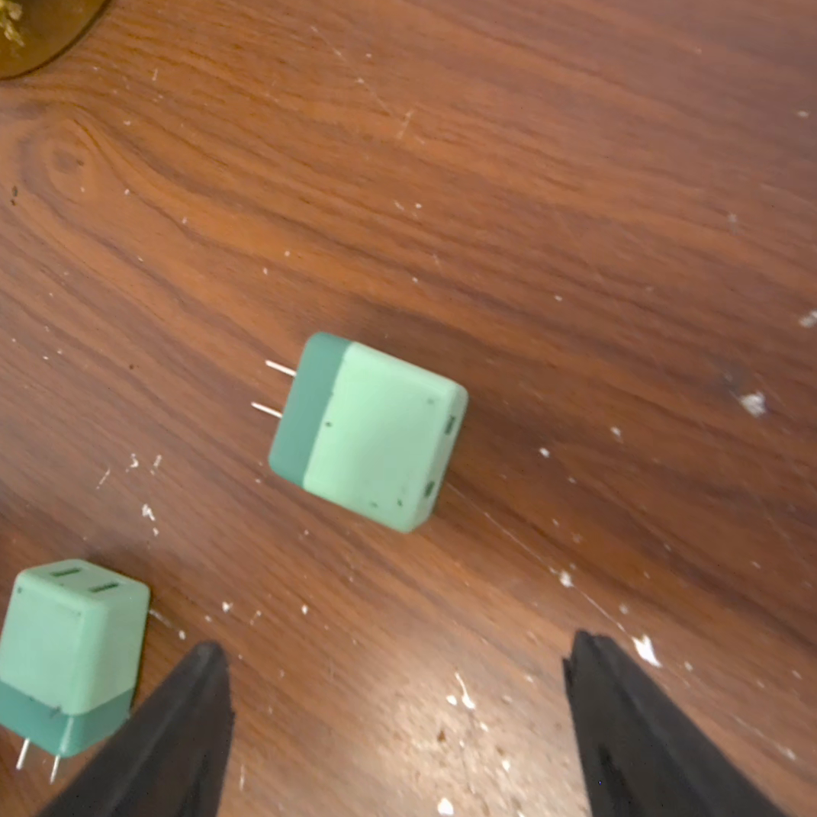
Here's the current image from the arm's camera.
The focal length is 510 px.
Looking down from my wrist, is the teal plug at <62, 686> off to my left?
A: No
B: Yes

B

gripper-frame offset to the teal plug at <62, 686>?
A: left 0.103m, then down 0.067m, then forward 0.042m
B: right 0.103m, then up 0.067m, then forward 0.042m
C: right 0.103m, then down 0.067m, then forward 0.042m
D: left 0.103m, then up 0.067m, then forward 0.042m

A

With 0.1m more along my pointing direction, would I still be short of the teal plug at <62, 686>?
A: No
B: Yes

A

